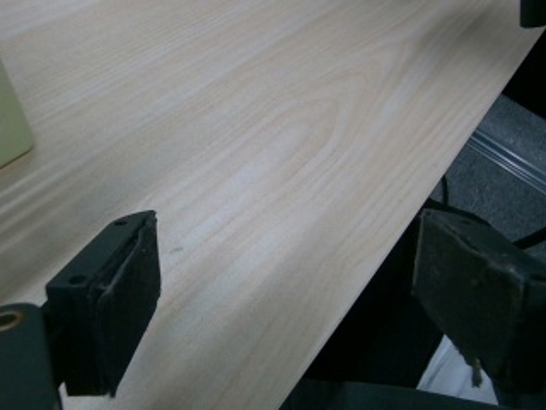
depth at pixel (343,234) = 0.15 m
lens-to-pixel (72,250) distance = 0.12 m
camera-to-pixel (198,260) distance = 0.13 m
